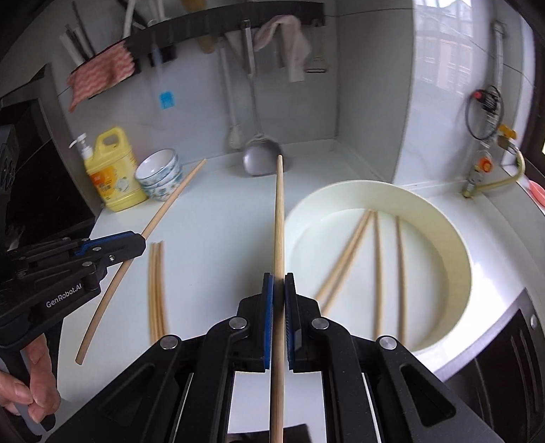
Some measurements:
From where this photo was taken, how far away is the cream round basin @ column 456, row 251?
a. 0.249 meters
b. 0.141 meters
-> a. 0.249 meters
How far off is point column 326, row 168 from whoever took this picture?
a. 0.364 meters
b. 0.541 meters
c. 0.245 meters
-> b. 0.541 meters
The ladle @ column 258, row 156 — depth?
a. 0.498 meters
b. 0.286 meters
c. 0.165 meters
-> a. 0.498 meters
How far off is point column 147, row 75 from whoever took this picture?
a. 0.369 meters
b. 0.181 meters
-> a. 0.369 meters
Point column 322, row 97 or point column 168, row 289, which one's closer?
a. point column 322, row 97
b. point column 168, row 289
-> b. point column 168, row 289
